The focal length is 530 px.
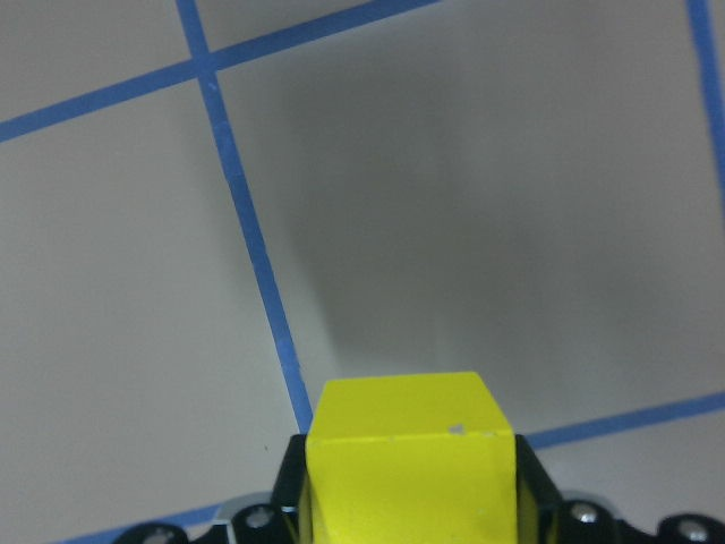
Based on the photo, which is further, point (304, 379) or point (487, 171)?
point (304, 379)

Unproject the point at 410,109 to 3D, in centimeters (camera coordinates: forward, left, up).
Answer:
(26.7, -2.3, 8.4)

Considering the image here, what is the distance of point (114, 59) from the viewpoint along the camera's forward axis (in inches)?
10.76

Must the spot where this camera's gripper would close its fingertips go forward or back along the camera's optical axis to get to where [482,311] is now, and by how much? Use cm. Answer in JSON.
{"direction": "forward", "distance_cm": 11.7}

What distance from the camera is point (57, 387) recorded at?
29.9 cm

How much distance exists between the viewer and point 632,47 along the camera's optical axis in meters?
0.256

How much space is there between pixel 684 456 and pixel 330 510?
0.235m

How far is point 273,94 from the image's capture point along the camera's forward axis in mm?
271

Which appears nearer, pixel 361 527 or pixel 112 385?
pixel 361 527

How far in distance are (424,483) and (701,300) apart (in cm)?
21.4

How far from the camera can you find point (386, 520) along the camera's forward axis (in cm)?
13.1

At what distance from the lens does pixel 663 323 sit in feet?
0.891

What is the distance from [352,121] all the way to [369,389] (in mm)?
155

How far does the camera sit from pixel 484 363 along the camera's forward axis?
281 mm

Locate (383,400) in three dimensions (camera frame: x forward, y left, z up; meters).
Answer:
(0.155, -0.005, -0.037)

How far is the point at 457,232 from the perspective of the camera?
0.273m

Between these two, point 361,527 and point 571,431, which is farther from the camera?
point 571,431

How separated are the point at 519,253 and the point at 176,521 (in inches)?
9.70

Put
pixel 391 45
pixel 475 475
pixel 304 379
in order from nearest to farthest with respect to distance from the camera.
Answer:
pixel 475 475
pixel 391 45
pixel 304 379

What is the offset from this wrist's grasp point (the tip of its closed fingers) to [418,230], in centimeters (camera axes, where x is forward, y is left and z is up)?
(11.4, -1.5, 8.0)

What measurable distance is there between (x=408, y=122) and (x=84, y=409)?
0.241 m

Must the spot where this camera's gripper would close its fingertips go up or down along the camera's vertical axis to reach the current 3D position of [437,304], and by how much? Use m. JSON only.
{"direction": "up", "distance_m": 0.041}

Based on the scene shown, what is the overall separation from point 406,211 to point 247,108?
0.322 feet

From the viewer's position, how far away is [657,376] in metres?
0.275

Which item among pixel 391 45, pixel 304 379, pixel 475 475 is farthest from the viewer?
pixel 304 379

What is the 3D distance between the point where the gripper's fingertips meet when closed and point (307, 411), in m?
0.140

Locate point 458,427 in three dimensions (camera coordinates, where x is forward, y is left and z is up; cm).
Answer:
(13.3, -2.4, -3.9)
